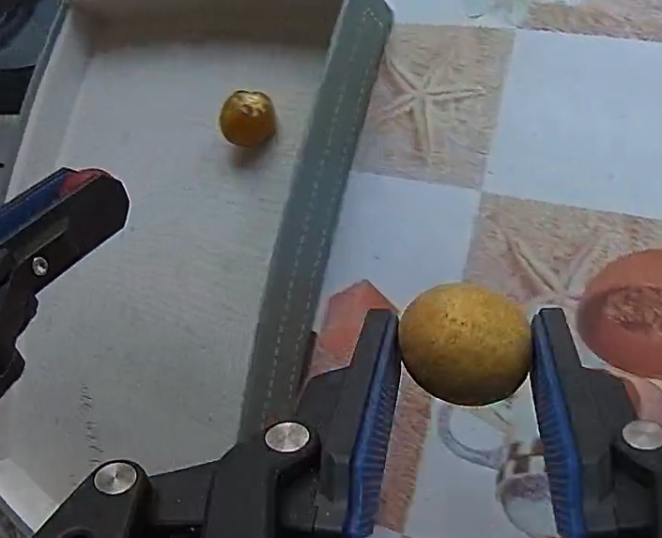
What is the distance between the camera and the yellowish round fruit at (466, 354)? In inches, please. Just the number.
4.3
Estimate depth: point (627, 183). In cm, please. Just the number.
16.7
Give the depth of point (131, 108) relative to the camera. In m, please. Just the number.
0.288
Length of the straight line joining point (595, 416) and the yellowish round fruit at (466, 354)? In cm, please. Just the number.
3.6
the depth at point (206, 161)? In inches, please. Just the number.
10.0
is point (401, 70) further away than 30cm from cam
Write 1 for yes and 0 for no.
0
